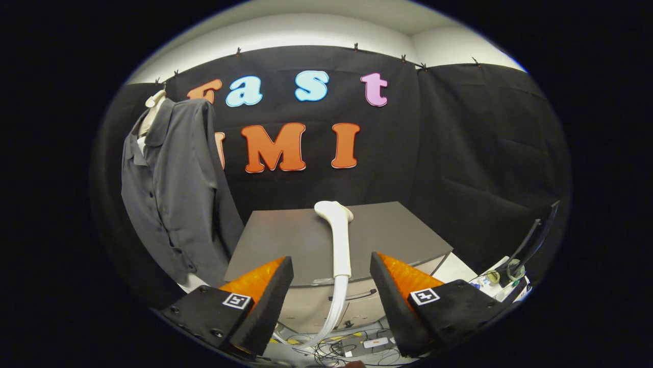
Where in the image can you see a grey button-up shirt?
[173,189]

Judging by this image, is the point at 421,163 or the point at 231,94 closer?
the point at 231,94

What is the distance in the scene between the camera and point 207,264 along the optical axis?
13.89 inches

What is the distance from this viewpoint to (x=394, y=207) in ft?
2.100

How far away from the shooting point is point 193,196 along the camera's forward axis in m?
0.294

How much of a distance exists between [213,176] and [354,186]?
3.251ft

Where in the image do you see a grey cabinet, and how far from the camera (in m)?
[285, 240], 0.427 m

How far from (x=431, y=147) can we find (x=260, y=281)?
1.272m

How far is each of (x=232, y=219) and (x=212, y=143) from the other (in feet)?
0.779

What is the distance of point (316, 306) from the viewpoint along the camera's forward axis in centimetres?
33.2

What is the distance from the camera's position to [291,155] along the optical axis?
1.009 metres

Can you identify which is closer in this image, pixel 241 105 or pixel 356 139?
pixel 241 105

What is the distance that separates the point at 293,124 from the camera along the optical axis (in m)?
0.929

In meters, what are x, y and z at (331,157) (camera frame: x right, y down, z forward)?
(0.005, -0.252, 1.078)

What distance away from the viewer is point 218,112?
2.517 ft

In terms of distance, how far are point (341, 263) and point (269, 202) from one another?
902mm

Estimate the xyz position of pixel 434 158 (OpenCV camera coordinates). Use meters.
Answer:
(0.741, -0.260, 1.004)

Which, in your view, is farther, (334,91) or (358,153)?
(358,153)

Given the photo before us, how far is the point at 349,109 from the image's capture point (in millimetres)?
956
